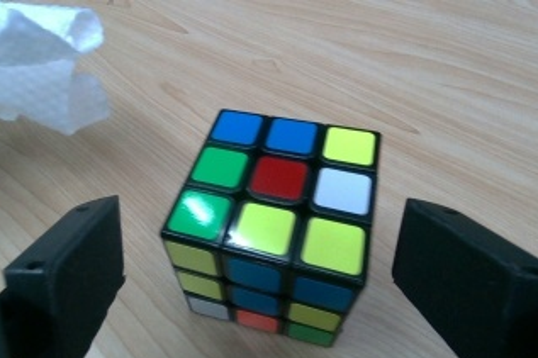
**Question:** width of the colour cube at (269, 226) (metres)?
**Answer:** ~0.054 m

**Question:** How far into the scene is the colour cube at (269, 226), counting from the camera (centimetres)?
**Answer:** ~10.1 cm

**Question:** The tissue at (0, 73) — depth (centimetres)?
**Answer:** ~12.0 cm

